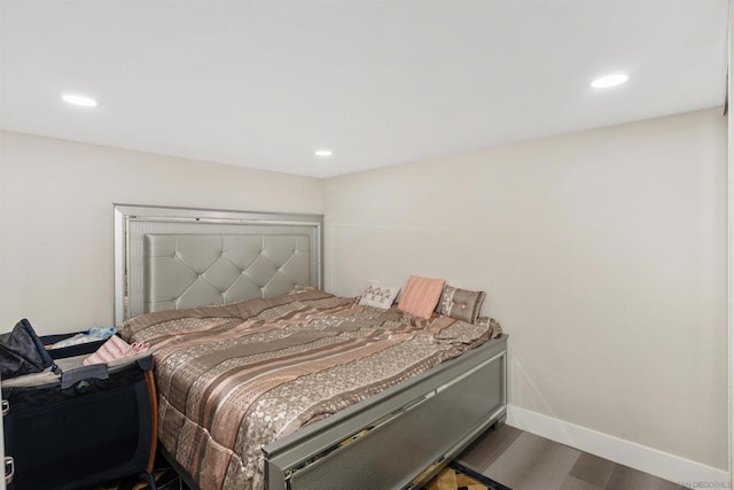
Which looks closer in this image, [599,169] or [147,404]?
[147,404]

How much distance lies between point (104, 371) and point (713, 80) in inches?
132

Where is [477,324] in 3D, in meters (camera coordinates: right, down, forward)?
(0.90, 0.65, 2.91)

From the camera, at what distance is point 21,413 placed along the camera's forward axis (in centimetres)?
165

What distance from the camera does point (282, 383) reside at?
5.84ft

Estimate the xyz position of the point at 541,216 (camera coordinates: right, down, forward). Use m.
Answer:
(1.34, -0.22, 2.74)

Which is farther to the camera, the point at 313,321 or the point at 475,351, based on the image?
the point at 313,321

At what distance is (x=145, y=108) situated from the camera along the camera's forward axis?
2.07m

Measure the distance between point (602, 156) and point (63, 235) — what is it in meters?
3.95

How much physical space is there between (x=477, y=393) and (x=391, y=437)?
96 centimetres

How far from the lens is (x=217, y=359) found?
83.3 inches

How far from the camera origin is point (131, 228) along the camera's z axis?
294 centimetres

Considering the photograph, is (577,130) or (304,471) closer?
(304,471)

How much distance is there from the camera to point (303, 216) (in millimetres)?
4211

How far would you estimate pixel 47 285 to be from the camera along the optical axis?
8.54 ft

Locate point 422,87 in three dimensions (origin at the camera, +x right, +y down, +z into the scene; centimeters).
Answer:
(28, -80, 181)

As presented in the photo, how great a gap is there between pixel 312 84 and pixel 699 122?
7.53 feet

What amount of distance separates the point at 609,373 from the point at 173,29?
312 centimetres

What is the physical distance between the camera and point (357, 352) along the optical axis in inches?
89.9

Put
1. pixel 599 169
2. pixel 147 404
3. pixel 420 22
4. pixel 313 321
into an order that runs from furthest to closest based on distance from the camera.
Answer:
pixel 313 321 → pixel 599 169 → pixel 147 404 → pixel 420 22

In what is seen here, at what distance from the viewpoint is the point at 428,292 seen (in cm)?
324

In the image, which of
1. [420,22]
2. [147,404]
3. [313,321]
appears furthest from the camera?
[313,321]

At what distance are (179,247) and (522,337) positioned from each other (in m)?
3.01
